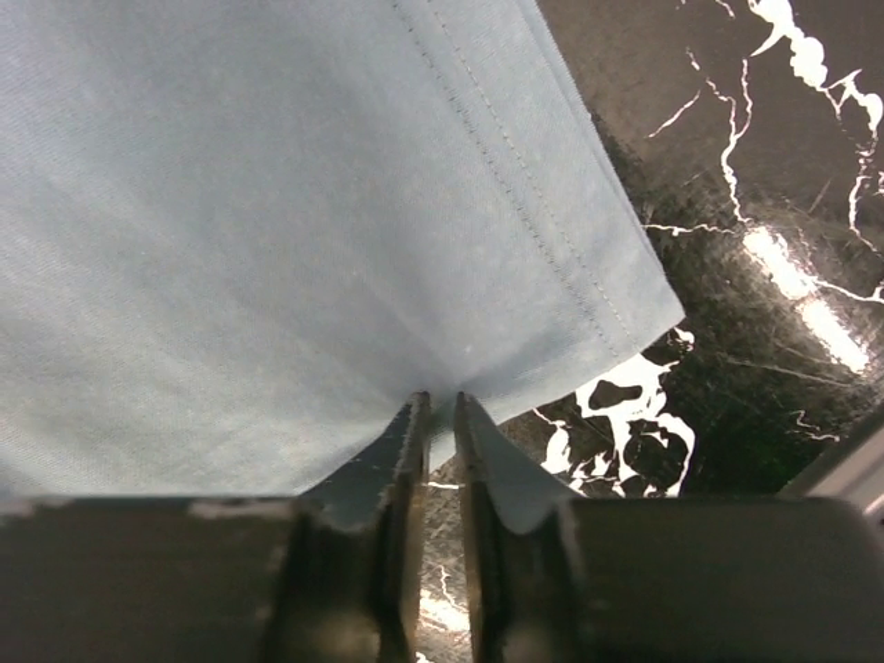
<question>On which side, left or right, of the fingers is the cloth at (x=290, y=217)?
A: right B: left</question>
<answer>B</answer>
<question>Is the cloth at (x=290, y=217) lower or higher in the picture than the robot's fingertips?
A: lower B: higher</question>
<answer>B</answer>
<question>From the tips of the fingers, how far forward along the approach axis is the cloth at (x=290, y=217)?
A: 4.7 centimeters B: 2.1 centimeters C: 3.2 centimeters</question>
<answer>B</answer>
